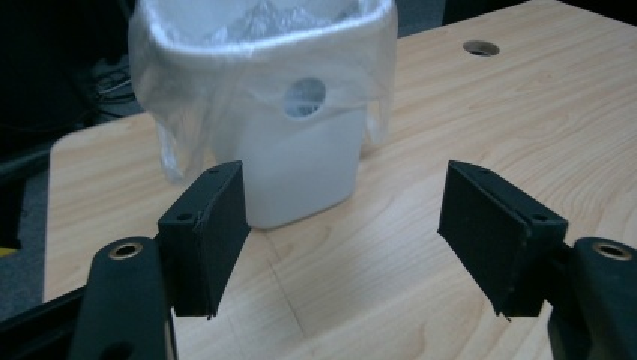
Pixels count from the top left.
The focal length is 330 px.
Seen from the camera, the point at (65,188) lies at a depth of 11.9 inches.
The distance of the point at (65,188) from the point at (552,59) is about 23.4 inches.
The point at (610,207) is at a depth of 10.6 inches.
